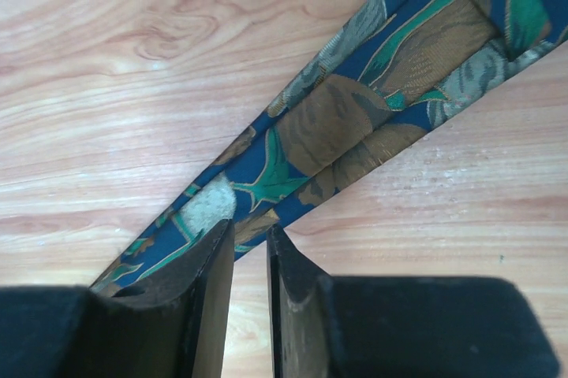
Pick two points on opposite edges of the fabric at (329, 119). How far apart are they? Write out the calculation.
Actual span ~ 5.6 cm
Edge pixels: (299, 73), (366, 173)
Span in the image = sqrt((366 - 299)**2 + (173 - 73)**2) = 120 px
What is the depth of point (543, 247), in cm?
16.3
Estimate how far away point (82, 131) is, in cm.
19.7
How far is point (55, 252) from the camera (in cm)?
24.2
